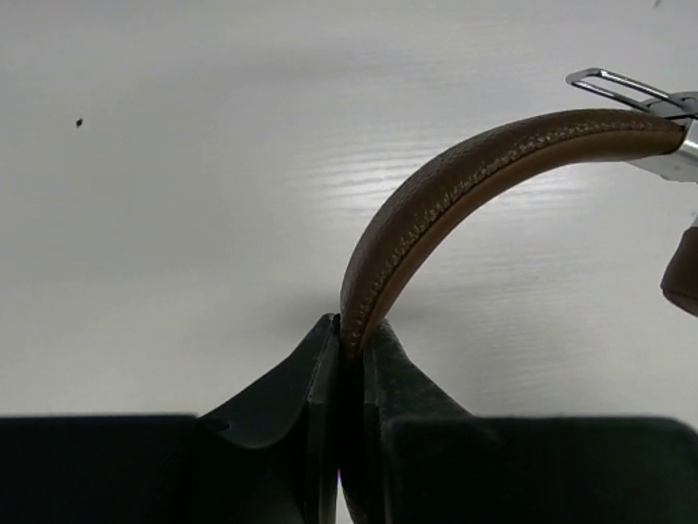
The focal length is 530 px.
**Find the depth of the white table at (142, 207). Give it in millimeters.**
Roughly 303 millimeters from the viewpoint.

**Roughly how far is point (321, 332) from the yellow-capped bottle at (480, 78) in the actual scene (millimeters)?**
I can't find the yellow-capped bottle in this picture.

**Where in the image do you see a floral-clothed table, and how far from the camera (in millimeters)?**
No floral-clothed table in view, so I can't say.

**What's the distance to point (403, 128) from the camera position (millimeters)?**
Its depth is about 318 millimeters.

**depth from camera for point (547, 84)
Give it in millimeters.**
Roughly 328 millimeters from the viewpoint.

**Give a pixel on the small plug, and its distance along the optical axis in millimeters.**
I don't see a small plug.

